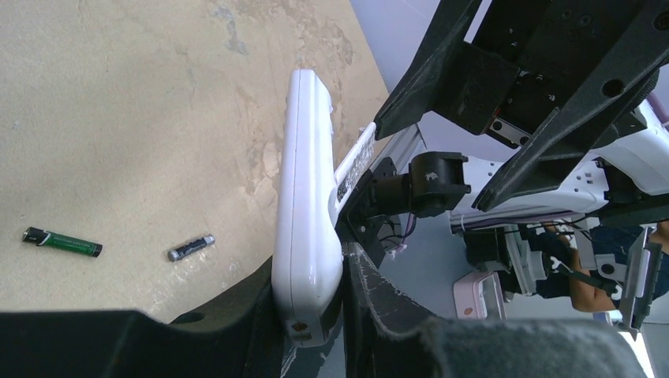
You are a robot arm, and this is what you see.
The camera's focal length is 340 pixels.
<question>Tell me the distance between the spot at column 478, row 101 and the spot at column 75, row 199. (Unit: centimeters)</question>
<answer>28.7 centimeters</answer>
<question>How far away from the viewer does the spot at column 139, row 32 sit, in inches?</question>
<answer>11.9 inches</answer>
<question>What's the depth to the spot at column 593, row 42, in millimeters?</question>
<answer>174 millimeters</answer>
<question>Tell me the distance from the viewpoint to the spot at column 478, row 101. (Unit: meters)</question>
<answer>0.216 meters</answer>
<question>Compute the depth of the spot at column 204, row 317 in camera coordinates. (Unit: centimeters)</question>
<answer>7.0 centimeters</answer>
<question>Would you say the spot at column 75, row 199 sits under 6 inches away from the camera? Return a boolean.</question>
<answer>false</answer>
